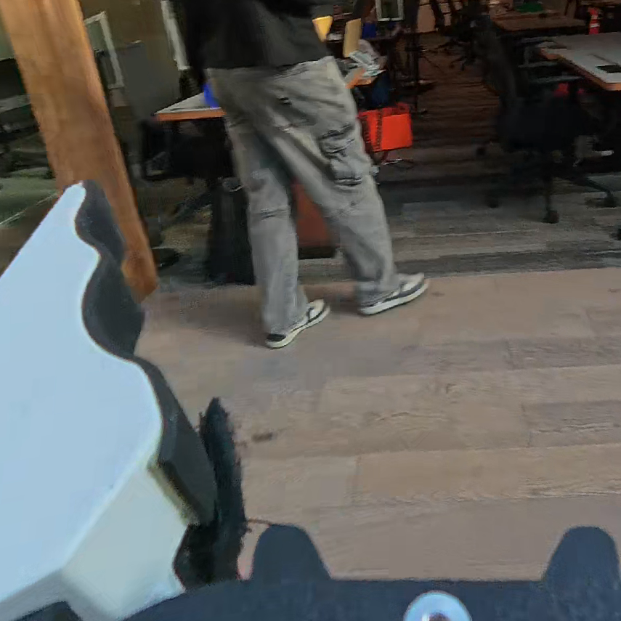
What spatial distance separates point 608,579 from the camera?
2.14 inches

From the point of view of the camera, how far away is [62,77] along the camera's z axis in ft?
7.241

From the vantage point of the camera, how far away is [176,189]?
13.610 feet

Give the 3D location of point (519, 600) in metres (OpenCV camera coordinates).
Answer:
(0.019, 0.025, 0.053)

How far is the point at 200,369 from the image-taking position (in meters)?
2.136

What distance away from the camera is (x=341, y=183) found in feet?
6.231

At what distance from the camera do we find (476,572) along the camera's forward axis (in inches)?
49.71

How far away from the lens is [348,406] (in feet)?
5.923

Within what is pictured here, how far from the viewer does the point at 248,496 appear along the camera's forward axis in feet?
5.226

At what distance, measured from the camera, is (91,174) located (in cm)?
239.7

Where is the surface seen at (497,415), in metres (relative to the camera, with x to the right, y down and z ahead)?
(0.545, 0.285, 1.641)
